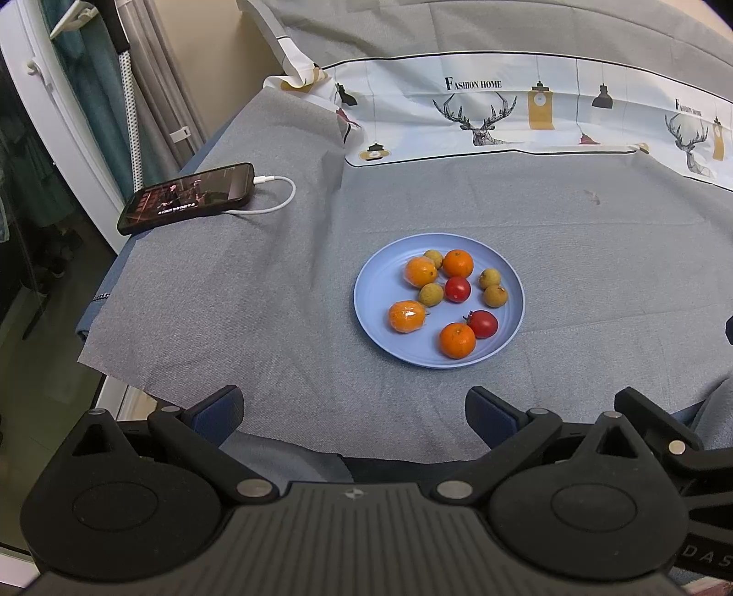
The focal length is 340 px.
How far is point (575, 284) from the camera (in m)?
0.38
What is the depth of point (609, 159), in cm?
51.8
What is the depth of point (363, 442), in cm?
31.1
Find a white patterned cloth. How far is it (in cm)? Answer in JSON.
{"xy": [526, 115], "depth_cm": 60.6}
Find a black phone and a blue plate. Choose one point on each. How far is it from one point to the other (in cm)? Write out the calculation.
Black phone: at (188, 198), depth ≈ 31.9 cm
Blue plate: at (381, 284), depth ≈ 41.6 cm
Gap in the image plane ≈ 22.7 cm
Depth gap = 41.6 - 31.9 = 9.7 cm
Distance = √(gap in the image plane² + depth gap²) = √(22.7² + 9.7²) = 24.7 cm
